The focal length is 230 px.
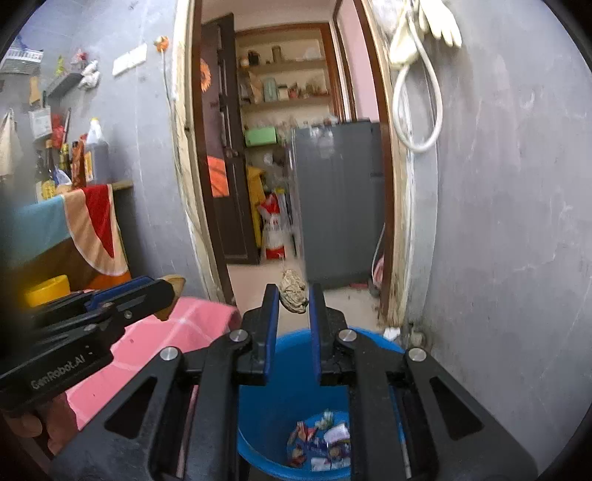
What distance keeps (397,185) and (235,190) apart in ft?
3.574

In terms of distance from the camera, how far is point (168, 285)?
0.128 meters

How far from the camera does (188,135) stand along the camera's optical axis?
0.642 m

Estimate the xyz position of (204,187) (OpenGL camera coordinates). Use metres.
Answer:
(-0.308, 0.168, -0.745)

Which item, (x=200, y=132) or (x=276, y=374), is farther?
(x=200, y=132)

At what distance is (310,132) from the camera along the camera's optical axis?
952 mm

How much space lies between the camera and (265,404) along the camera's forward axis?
321 millimetres

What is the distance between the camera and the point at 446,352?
582mm

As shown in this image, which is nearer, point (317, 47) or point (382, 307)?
point (382, 307)

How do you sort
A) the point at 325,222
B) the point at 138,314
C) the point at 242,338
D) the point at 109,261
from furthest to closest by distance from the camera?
the point at 325,222
the point at 109,261
the point at 138,314
the point at 242,338

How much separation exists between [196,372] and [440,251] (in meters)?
0.811

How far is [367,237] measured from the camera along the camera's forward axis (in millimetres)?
1119

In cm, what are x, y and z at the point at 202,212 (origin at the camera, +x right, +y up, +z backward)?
(-30.7, 8.0, -73.5)

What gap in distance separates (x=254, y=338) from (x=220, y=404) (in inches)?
1.28

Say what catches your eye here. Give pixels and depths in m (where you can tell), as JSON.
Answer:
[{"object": "bucket", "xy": [292, 370], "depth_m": 0.363}, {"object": "yellow bowl", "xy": [46, 291]}, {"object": "small crumpled brownish scrap", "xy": [293, 292]}]

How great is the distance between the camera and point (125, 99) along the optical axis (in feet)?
1.825

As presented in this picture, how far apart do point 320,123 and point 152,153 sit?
155.0 cm

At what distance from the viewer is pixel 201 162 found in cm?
72.8
